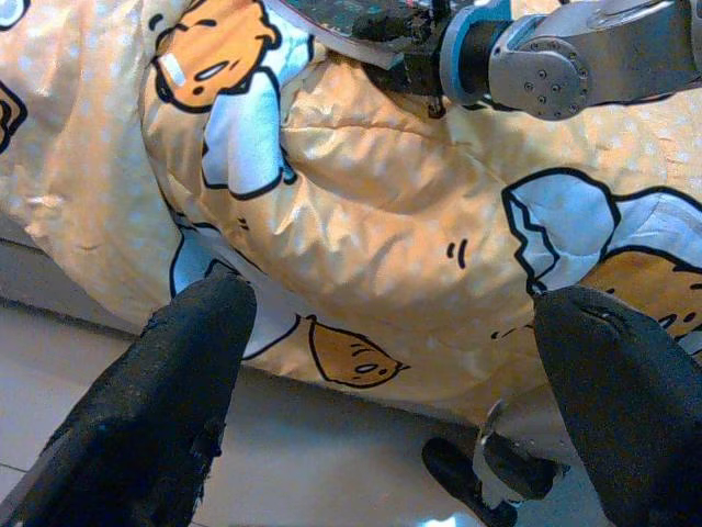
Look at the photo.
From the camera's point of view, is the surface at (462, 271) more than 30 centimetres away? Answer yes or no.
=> Yes.
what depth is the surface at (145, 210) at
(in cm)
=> 41.8 centimetres.
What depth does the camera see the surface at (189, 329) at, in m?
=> 0.072 metres.
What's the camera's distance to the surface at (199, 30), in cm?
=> 38.7 centimetres.
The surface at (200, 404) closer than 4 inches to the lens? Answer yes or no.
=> Yes.
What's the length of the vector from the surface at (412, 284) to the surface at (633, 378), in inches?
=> 12.7 inches.
